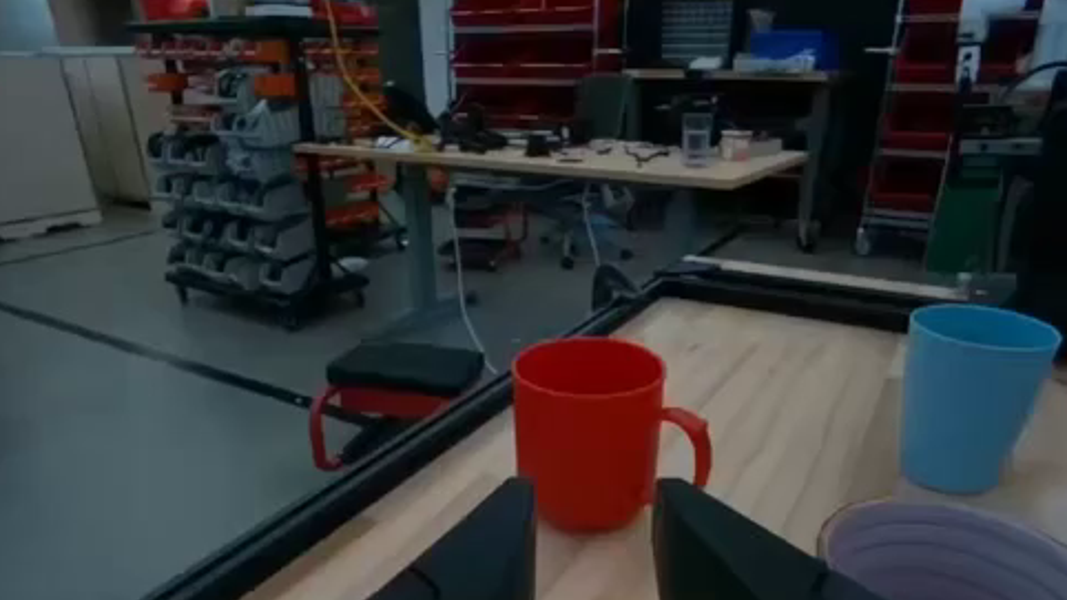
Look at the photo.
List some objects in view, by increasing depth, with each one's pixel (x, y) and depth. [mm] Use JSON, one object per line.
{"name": "blue cup", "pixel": [975, 375], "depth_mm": 403}
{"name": "black and red stool", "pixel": [401, 384], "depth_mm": 1706}
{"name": "clear plastic cup", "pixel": [698, 142], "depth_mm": 2107}
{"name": "storage bin rack", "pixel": [249, 220], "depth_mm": 2873}
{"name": "wooden desk", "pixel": [428, 306], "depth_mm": 2985}
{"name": "office chair", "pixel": [607, 102], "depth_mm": 3300}
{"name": "blue plastic bin", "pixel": [775, 43], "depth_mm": 3504}
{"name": "white cabinet", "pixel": [116, 111], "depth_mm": 4260}

